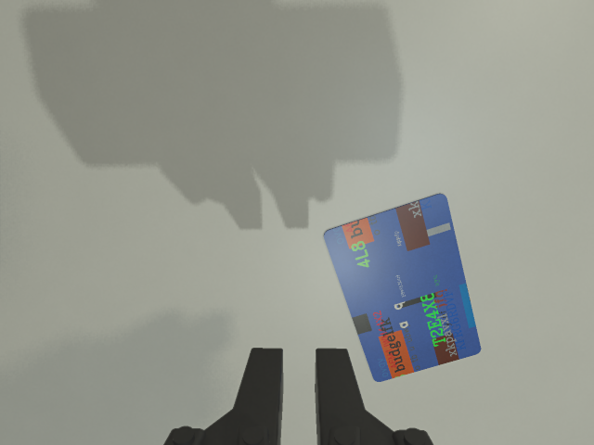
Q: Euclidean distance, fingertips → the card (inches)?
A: 3.1 in
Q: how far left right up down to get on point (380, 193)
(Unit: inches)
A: 1.3 in to the right, 1.4 in up
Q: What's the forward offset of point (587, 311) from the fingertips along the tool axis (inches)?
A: 2.6 in
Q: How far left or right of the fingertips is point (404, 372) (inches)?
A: 2.0 in to the right
